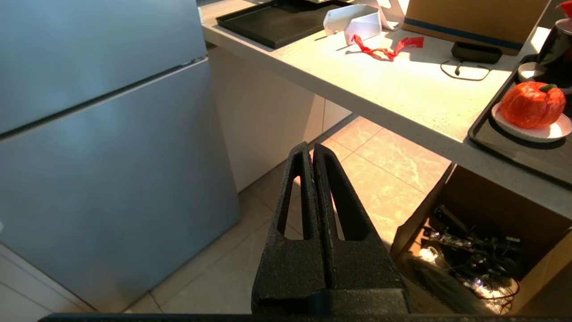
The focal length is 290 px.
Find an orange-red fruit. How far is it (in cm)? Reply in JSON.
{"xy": [533, 103], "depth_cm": 44.6}
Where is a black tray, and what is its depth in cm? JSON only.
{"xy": [279, 21], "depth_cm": 80.1}
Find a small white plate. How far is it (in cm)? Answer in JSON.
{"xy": [548, 134], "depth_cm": 44.4}
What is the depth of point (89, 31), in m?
0.575
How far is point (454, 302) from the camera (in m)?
1.054
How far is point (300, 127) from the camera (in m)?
1.437
